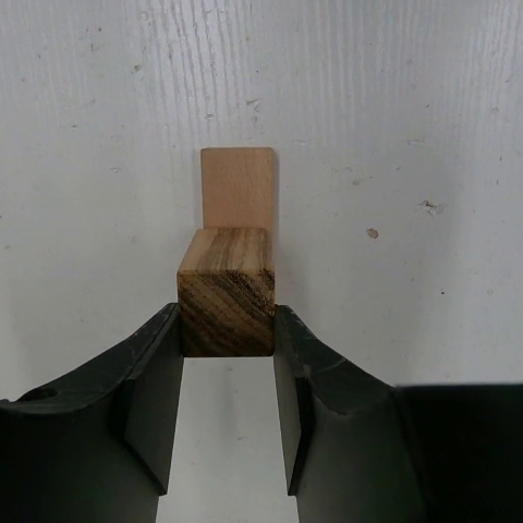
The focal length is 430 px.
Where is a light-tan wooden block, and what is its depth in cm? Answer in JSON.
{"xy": [236, 173], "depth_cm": 18.2}
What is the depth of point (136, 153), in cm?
19.2
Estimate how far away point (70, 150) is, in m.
0.193
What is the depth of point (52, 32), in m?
0.179
